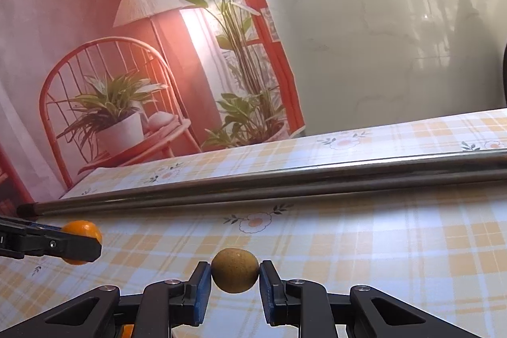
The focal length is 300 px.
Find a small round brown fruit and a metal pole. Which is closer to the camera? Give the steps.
Small round brown fruit: pixel (234, 268), depth ≈ 12.7 cm
Metal pole: pixel (369, 176), depth ≈ 23.4 cm
Comparison: 12.7 < 23.4
Answer: small round brown fruit
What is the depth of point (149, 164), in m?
0.54
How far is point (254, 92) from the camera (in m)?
1.01
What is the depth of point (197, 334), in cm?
18.8
